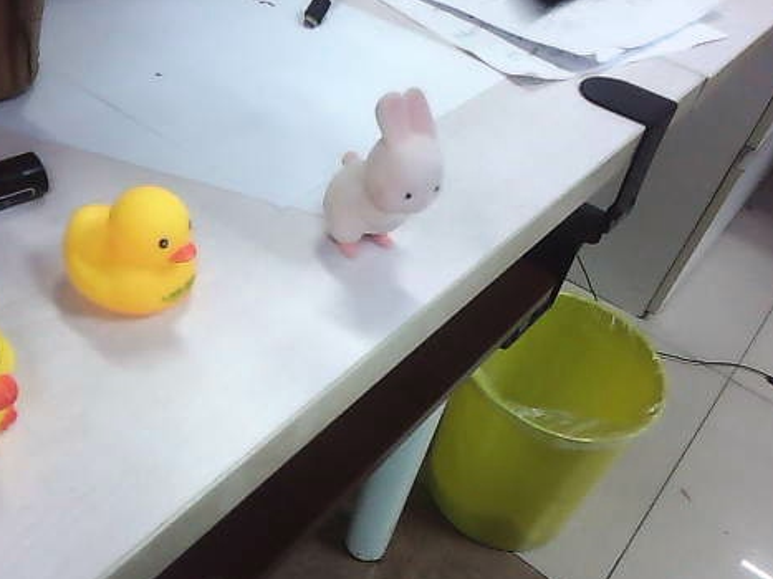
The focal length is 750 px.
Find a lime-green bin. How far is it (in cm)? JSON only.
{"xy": [530, 430], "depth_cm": 82.3}
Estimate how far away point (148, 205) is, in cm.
25.1
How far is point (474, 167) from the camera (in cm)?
36.9
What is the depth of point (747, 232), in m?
1.60
